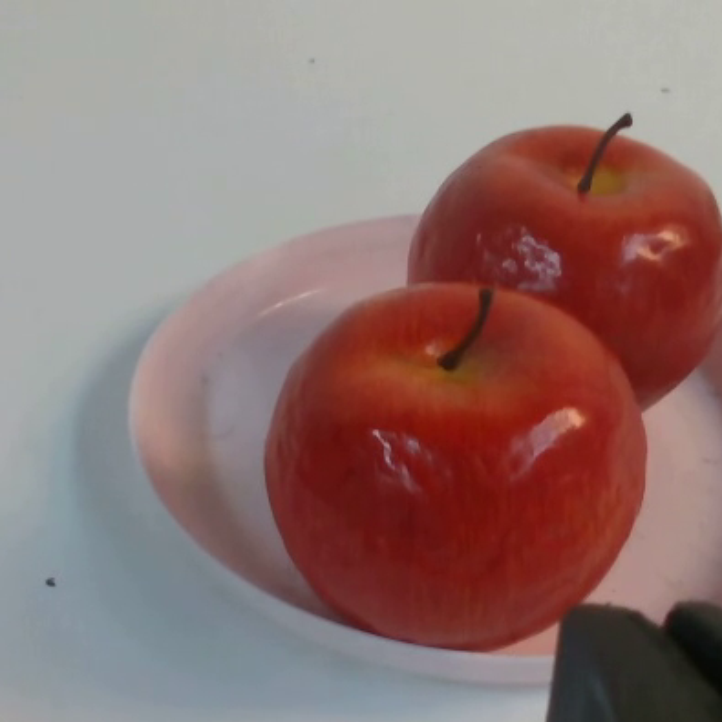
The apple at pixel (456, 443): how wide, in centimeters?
7.9 cm
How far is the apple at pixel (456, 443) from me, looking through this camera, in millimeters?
213 mm
